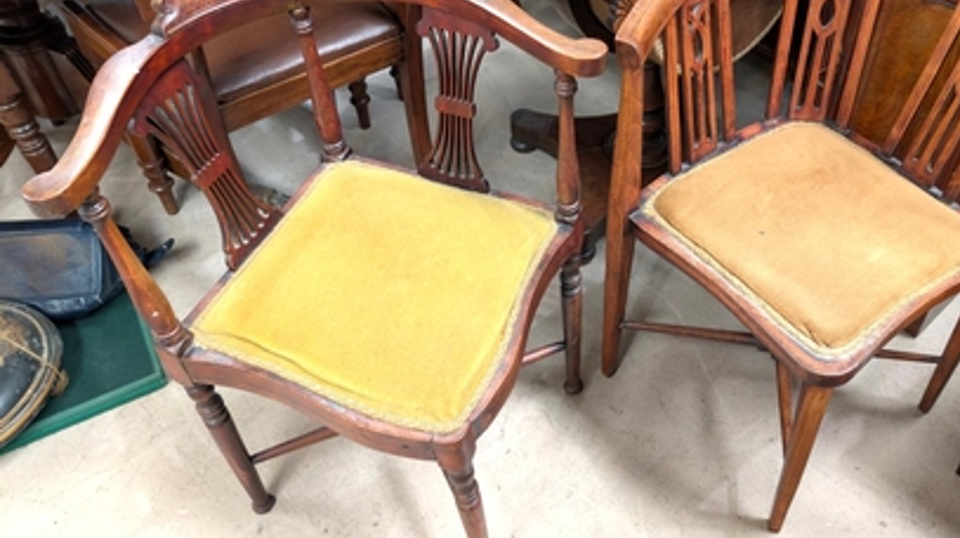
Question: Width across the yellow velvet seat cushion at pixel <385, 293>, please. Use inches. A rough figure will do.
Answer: about 19 inches

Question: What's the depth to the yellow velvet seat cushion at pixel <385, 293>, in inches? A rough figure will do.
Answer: about 56 inches

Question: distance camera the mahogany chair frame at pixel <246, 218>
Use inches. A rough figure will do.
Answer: about 59 inches

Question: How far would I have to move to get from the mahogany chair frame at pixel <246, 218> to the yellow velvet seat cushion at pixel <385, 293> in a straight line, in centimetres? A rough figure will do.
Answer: about 25 centimetres

